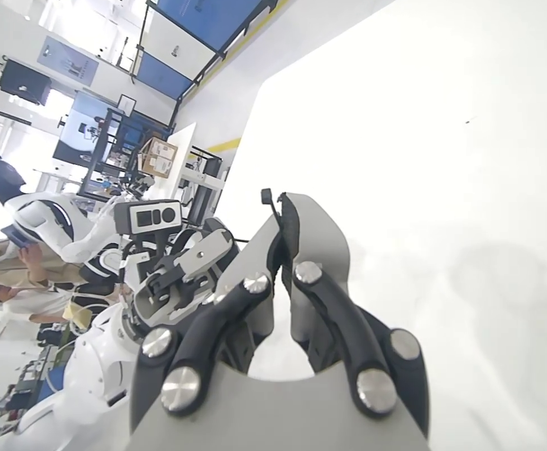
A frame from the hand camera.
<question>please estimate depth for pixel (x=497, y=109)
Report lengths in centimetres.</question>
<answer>20.2 centimetres</answer>
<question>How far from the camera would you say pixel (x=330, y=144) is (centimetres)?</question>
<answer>38.5 centimetres</answer>
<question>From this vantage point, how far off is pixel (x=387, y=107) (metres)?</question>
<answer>0.310 metres</answer>
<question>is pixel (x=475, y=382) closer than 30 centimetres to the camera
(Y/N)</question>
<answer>Y</answer>
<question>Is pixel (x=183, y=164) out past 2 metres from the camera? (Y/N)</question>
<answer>N</answer>
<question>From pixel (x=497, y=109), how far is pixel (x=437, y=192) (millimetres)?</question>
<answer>89 millimetres</answer>
